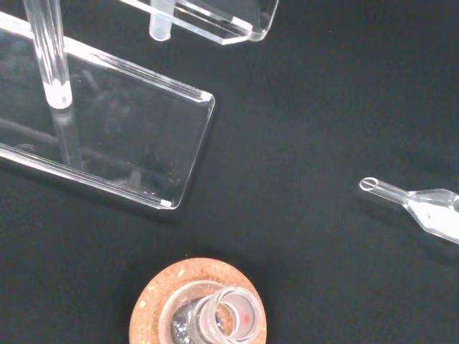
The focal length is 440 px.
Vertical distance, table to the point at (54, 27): 8.7 centimeters.
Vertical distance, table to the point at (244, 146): 0.0 centimeters.
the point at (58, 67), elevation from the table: 5.1 centimeters.
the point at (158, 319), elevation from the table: 2.7 centimeters.
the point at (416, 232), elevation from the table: 0.0 centimeters.
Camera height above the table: 28.8 centimeters.
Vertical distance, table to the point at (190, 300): 3.3 centimeters.
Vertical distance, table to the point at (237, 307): 7.7 centimeters.
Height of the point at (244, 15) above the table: 17.6 centimeters.
